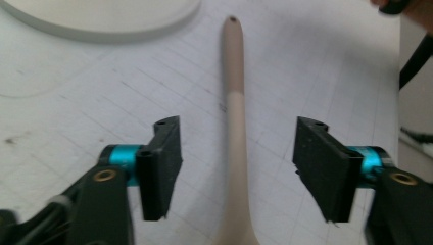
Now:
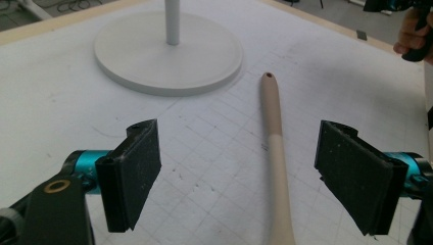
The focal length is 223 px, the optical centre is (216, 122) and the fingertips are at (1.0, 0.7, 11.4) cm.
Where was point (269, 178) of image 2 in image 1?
[226, 146]
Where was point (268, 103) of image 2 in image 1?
[229, 55]
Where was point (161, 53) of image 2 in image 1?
out of view
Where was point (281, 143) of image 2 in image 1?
[242, 103]
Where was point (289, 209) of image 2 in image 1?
[247, 183]
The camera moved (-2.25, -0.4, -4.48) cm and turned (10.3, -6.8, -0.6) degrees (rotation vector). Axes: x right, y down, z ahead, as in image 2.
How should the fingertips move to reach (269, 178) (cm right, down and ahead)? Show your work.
In image 1: (226, 146)
Lens distortion: small
Without the rotation = (226, 146) rotated by (-10.3, 6.8, 0.6) degrees = (253, 189)
Shift in x = 253 - 269 = -16 px
Pixels from centre = 253 - 216 = 37 px
Depth = (focal length × move right - pixels from centre × move ahead) / shift = (223 × (-2.25) - 37 × (-4.48)) / (-16) = (-501.75 - (-165.76)) / (-16) = -335.99 / (-16) = 21.0 cm
Right of the camera = (x - centre x) × depth / focal length = (269 - 216) × 21.0 / 223 = 5.0 cm
Down from the camera = (y - centre y) × depth / focal length = (178 - 122) × 21.0 / 223 = 5.3 cm
Offset = (right, down, depth) - fingertips = (5.0, 5.3, 21.0) - (1.0, 0.7, 11.4) = (4.0, 4.6, 9.6) cm
If I closed now, would that point be between the fingertips? no
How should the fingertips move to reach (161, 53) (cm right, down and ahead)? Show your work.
In image 1: out of view, so can't triangulate
Estimated depth ≈ 30.3 cm
Right of the camera = (x - centre x) × depth / focal length = (161 - 216) × 30.3 / 223 = -7.5 cm
Down from the camera = (y - centre y) × depth / focal length = (53 - 122) × 30.3 / 223 = -9.4 cm
Offset = (right, down, depth) - fingertips = (-7.5, -9.4, 30.3) - (1.0, 0.7, 11.4) = (-8.5, -10.1, 18.9) cm
If I closed now, would that point be between the fingertips? no
